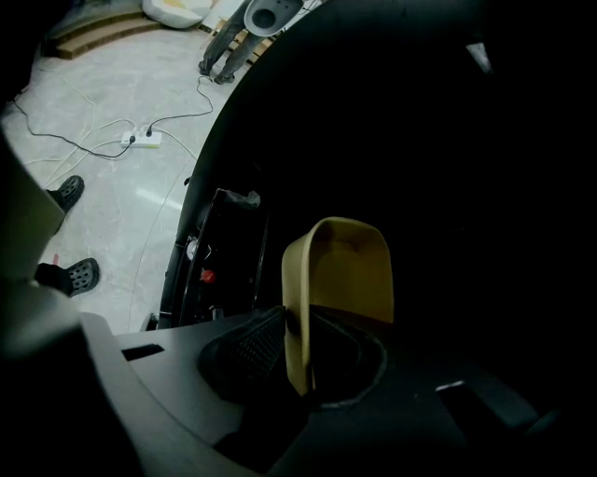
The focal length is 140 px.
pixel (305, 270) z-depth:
9.6 centimeters
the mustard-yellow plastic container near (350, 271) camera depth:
13.7 centimeters
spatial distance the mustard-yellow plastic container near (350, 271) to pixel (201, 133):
115.9 centimeters
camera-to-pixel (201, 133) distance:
70.9 centimeters
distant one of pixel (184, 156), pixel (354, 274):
Pixel (184, 156)
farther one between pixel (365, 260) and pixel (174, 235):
Pixel (174, 235)
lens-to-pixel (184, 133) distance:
62.3 centimeters
